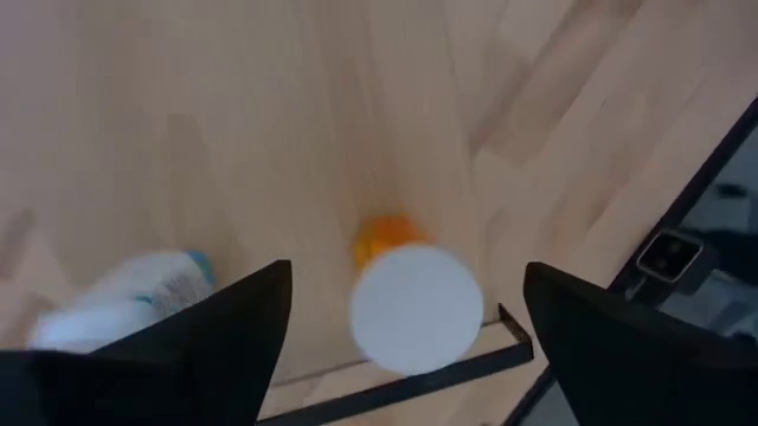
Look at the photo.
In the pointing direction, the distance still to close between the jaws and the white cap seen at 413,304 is 0.014 meters.
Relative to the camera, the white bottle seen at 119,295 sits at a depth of 0.130 meters.
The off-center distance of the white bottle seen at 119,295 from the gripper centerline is 0.100 meters left.
